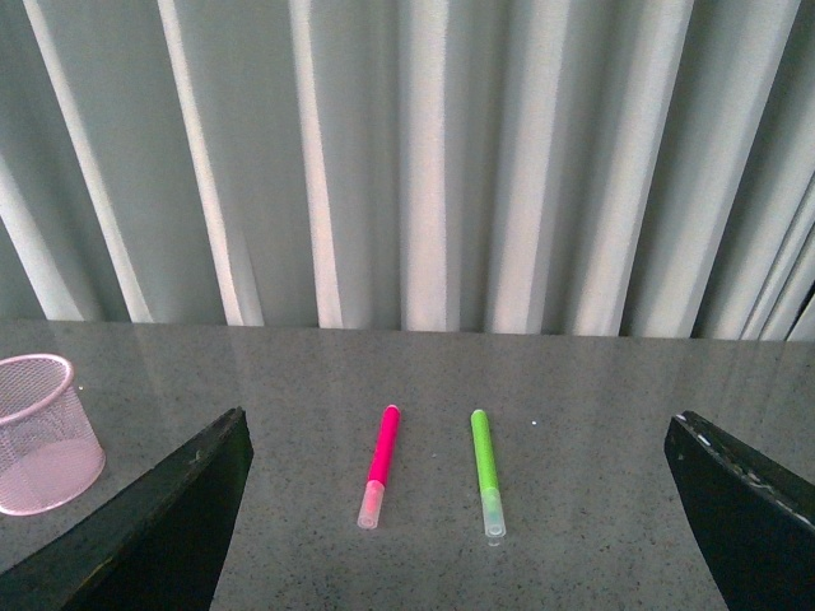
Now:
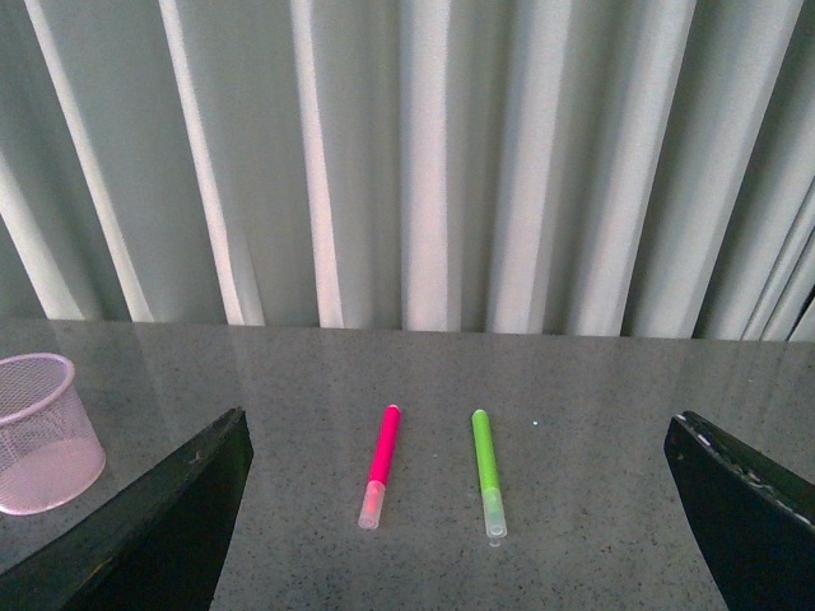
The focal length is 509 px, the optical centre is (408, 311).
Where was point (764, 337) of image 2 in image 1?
[763, 337]
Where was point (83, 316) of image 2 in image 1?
[82, 317]
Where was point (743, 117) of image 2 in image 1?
[740, 117]
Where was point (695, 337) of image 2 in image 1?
[694, 337]
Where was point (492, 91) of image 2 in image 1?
[490, 91]
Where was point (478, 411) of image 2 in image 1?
[477, 411]
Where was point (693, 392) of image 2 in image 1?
[692, 391]
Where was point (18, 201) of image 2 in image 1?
[17, 203]
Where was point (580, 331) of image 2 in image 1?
[579, 331]
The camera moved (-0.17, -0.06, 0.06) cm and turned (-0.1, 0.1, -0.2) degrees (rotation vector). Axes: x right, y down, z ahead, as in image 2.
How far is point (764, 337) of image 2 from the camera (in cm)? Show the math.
Match in image 1: (763, 337)
Lens distortion: small
Without the rotation = (763, 337) rotated by (0.1, -0.1, 0.2) degrees = (762, 337)
Shift in x = 762 - 764 = -2 px, too small to triangulate
Depth by eye ≈ 63.9 cm
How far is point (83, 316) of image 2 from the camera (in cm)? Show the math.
Match in image 1: (82, 317)
Lens distortion: small
Without the rotation = (82, 317) rotated by (0.1, -0.1, 0.2) degrees = (81, 315)
Shift in x = 81 - 83 = -2 px, too small to triangulate
Depth by eye ≈ 68.9 cm
